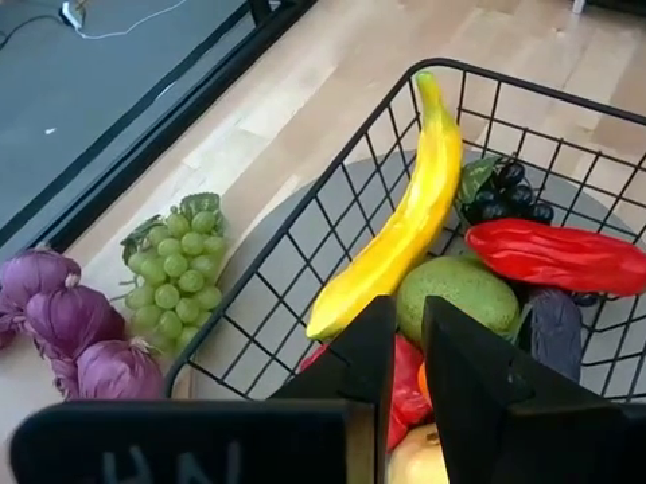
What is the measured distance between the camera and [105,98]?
2023 millimetres

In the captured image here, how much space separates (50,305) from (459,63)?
31.9 centimetres

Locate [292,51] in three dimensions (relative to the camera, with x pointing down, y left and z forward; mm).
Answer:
(-229, 35, 530)

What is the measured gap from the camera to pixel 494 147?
1.300 feet

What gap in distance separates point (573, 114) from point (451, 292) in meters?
0.266

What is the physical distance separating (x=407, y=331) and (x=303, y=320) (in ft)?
0.329

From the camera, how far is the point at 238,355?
1.052ft

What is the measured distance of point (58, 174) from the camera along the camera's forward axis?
1838 millimetres

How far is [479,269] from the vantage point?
26.8cm

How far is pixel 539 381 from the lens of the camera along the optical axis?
62 mm

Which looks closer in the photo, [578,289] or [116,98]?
[578,289]

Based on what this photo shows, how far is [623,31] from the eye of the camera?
1.482 ft

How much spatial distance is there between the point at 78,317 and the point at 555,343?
31.3 centimetres

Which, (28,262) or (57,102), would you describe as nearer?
(28,262)

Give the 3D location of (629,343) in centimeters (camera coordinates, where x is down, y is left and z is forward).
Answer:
(7.2, -21.7, 28.5)

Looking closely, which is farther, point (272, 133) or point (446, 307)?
point (272, 133)

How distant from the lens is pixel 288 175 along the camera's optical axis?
1.409 feet

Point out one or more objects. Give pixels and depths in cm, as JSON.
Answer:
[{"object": "banana", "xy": [397, 221], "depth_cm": 29.9}, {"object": "pear", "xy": [458, 291], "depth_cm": 25.8}, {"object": "long red pepper", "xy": [560, 256], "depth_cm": 25.8}]
